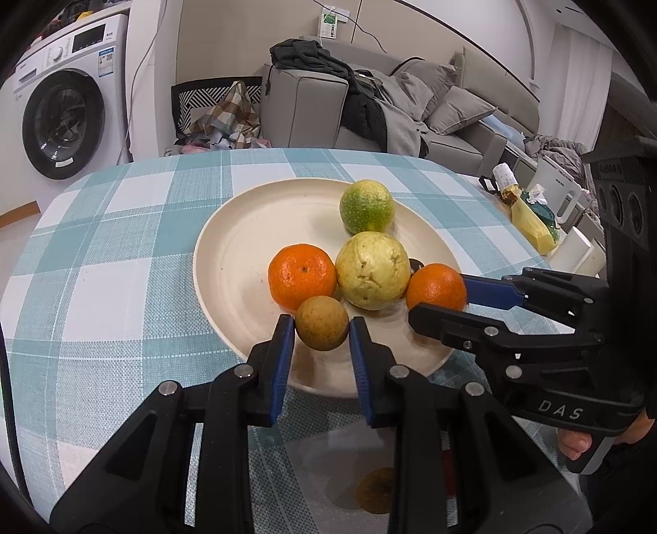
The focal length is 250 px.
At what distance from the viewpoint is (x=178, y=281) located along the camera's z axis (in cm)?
16.0

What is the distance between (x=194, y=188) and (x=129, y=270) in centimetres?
12.2

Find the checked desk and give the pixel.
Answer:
(103, 263)

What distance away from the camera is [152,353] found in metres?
0.120

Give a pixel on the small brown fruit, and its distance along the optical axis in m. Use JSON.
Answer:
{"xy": [322, 323], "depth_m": 0.115}

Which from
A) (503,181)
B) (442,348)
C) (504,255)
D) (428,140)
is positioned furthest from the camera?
(428,140)

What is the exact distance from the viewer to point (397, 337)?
15.6cm

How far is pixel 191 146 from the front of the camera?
110.8 centimetres

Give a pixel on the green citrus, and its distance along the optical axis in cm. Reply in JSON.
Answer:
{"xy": [366, 206], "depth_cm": 19.1}

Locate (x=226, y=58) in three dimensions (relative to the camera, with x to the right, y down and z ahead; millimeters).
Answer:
(-531, -1105, 1013)

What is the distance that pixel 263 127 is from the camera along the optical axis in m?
1.197

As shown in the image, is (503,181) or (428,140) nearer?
(503,181)

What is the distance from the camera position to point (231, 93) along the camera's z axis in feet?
3.646

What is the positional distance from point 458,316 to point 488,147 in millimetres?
1553

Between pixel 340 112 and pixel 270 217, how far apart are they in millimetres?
758

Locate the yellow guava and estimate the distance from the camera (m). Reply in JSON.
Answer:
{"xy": [373, 269], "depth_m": 0.139}

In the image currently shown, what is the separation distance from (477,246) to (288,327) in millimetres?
258

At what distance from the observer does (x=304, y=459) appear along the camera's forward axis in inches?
3.84

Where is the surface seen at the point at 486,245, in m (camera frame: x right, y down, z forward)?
(0.209, -0.014, 0.270)

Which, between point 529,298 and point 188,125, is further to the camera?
point 188,125

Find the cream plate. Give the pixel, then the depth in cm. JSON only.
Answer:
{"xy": [230, 255], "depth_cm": 17.7}

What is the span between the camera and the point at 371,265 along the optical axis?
0.139 metres
